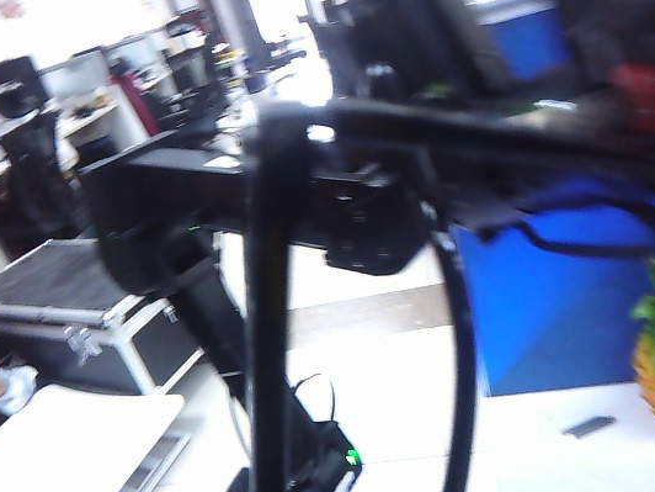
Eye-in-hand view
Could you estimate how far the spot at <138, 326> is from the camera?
181.5cm
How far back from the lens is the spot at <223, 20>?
482.8cm
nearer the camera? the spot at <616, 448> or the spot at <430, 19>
The spot at <430, 19>
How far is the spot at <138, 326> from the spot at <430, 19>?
174.1cm
